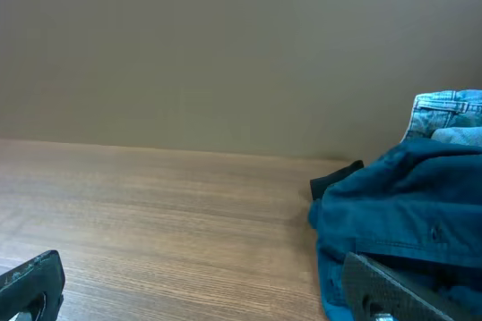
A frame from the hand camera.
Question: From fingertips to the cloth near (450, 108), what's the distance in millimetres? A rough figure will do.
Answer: Approx. 397 millimeters.

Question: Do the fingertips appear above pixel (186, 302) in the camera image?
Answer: Yes.

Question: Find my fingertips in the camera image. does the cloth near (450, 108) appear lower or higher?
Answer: Higher.

